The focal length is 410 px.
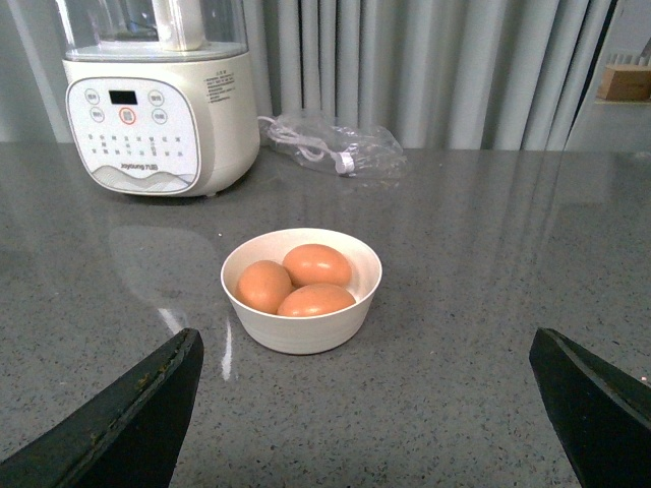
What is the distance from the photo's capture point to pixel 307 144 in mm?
656

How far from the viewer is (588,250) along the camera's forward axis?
41.4 cm

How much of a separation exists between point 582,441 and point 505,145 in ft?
2.379

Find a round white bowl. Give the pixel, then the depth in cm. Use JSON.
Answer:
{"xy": [302, 327], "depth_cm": 26.4}

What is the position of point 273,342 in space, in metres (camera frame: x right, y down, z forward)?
(-0.037, 0.065, 0.282)

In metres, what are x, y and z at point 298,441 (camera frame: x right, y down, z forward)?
(-0.016, 0.111, 0.232)

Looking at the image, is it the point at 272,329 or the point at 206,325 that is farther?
the point at 206,325

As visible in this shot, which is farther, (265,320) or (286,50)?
(286,50)

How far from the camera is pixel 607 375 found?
7.8 centimetres

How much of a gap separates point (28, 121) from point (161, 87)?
20.19 inches

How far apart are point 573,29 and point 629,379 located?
2.305 feet

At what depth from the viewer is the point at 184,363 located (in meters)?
0.090

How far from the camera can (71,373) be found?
27.5 centimetres

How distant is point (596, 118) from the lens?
690 millimetres

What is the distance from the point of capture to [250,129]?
54.3 centimetres

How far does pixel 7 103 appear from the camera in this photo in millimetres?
736

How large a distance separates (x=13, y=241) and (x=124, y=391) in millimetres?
470

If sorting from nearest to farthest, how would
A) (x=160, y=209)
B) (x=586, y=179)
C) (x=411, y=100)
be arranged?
(x=160, y=209) < (x=586, y=179) < (x=411, y=100)
